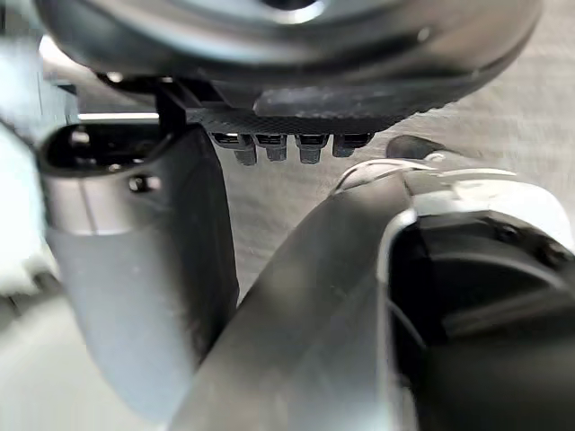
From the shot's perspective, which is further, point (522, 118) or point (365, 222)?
point (522, 118)

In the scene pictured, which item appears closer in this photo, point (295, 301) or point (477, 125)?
point (295, 301)

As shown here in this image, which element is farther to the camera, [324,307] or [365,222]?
[365,222]

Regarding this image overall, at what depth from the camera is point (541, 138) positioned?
49.1 centimetres

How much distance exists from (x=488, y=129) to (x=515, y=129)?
0.145 ft

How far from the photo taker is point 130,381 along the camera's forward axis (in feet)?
0.201

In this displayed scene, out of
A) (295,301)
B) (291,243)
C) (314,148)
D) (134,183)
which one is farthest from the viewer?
(314,148)

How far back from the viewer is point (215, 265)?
0.064 metres

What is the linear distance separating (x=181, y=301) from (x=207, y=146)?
0.034 m

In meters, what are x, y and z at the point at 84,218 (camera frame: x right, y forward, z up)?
(-0.036, 0.047, 0.000)

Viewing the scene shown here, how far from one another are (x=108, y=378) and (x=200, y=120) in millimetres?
66

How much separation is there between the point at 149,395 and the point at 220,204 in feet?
0.156

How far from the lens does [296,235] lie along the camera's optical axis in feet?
0.309

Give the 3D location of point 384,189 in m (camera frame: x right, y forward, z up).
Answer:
(0.034, 0.102, 0.011)

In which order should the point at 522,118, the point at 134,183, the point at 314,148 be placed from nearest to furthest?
the point at 134,183, the point at 314,148, the point at 522,118

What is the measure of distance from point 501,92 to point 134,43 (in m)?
0.641

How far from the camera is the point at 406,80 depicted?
1.94 inches

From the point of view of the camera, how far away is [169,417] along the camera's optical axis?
0.067 meters

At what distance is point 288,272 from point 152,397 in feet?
0.144

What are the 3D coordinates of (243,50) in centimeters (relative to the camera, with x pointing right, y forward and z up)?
(-0.8, 4.3, 2.7)

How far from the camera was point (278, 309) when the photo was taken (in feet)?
0.226

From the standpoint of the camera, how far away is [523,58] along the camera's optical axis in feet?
1.560

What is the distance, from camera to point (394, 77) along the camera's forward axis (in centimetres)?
4.9
